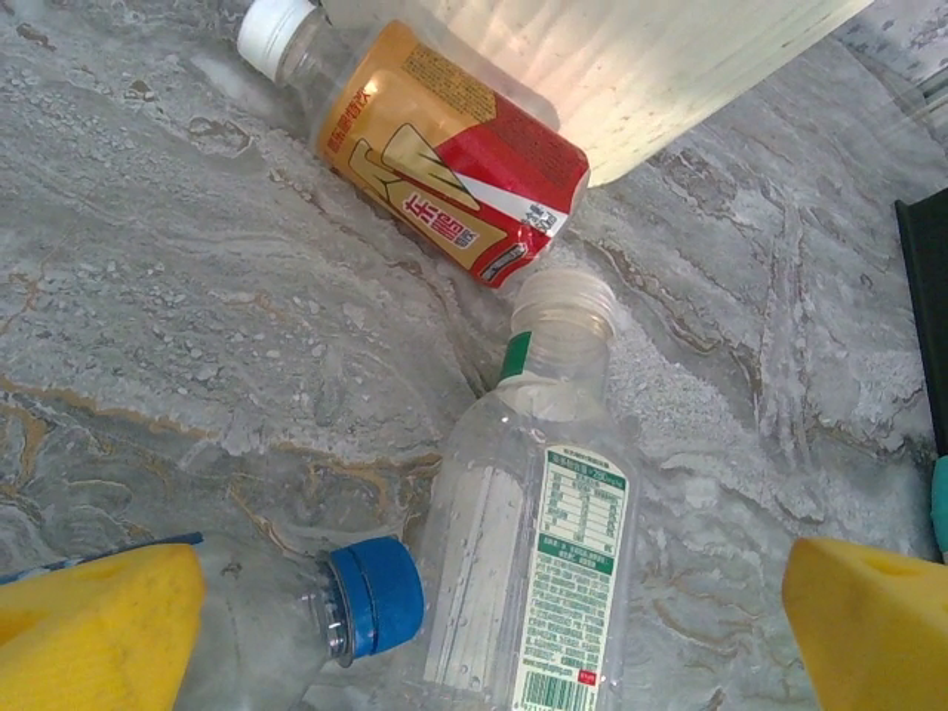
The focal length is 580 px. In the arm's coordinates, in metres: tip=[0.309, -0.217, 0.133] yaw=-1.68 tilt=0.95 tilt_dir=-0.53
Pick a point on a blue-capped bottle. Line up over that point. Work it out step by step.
Blue-capped bottle: at (282, 615)
Where the gripper would land: (348, 583)
Error right in the image ≈ -0.016 m
Error up in the image ≈ -0.008 m
Image right, in the arm's axes = (cos(yaw), sin(yaw)) = (cos(-1.68), sin(-1.68)) = (-0.109, -0.994)
Image up, in the arm's axes = (-sin(yaw), cos(yaw)) = (0.994, -0.109)
Move = error right · image right + error up · image up = -0.016 · (-0.109, -0.994) + (-0.008) · (0.994, -0.109) = (-0.006, 0.017) m
New position = tip + move = (0.309, -0.217) + (-0.006, 0.017) = (0.303, -0.200) m
Length of the move = √((-0.006)² + 0.017²) = 0.018 m
Lined up already (within 0.02 m)? 0.018 < 0.02, so yes
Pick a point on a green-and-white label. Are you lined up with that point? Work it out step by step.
Green-and-white label: at (584, 496)
Where the gripper would land: (348, 583)
Error right in the image ≈ 0.064 m
Error up in the image ≈ 0.024 m
Image right, in the arm's axes = (cos(yaw), sin(yaw)) = (cos(-1.68), sin(-1.68)) = (-0.109, -0.994)
Image up, in the arm's axes = (-sin(yaw), cos(yaw)) = (0.994, -0.109)
Move = error right · image right + error up · image up = 0.064 · (-0.109, -0.994) + 0.024 · (0.994, -0.109) = (0.017, -0.066) m
New position = tip + move = (0.309, -0.217) + (0.017, -0.066) = (0.326, -0.283) m
Length of the move = √(0.017² + (-0.066)²) = 0.068 m
Lined up (within 0.02 m)? 0.068 ≥ 0.02, so no
